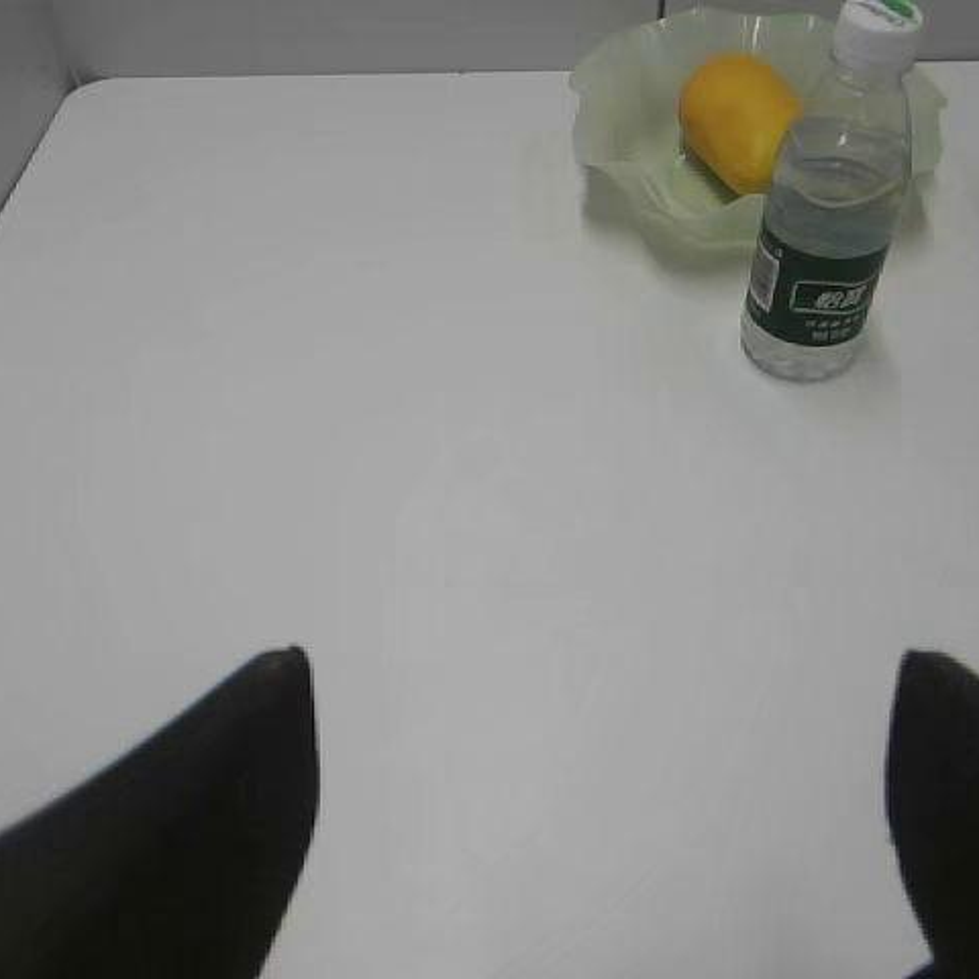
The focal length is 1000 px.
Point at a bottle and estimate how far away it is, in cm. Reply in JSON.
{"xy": [841, 184], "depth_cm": 40.8}
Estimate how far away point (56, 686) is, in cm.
37.3
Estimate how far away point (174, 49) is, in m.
0.658
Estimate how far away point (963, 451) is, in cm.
45.6
